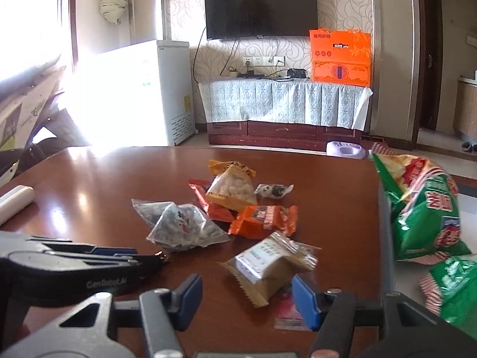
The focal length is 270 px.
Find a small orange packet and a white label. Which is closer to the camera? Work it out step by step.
Small orange packet: at (256, 222), depth ≈ 26.2 cm
White label: at (252, 263), depth ≈ 20.3 cm
Depths: 20.3 < 26.2
Closer to the camera: white label
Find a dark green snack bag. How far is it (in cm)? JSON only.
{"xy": [422, 193], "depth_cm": 19.8}
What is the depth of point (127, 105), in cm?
182.6
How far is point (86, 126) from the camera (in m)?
2.02
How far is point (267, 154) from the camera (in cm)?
49.5
